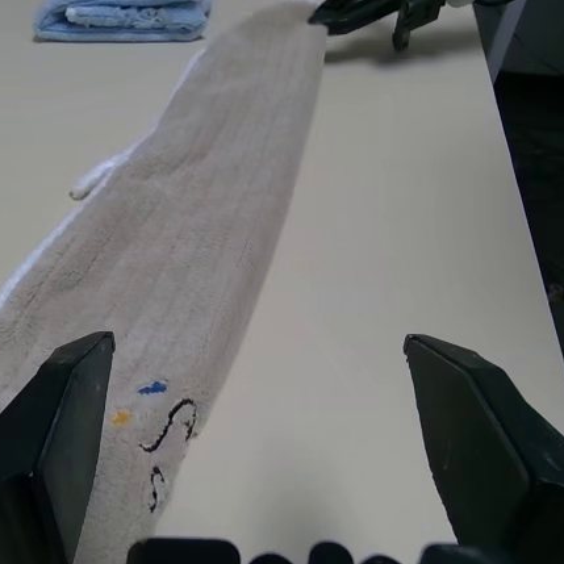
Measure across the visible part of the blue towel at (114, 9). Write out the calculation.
Real span ≈ 16.3 cm
Endpoints: (40, 9), (209, 9)
Span in pixels = 209 - 40 = 169 px
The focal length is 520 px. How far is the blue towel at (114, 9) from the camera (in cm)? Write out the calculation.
Depth = focal length × real span / span in pixels = 520 × 16.3 / 169 = 50.2 cm
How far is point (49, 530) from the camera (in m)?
0.080
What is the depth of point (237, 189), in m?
0.343
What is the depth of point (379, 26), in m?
0.560
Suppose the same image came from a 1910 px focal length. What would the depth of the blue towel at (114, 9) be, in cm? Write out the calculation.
Depth = focal length × real span / span in pixels = 1910 × 16.3 / 169 = 184.2 cm
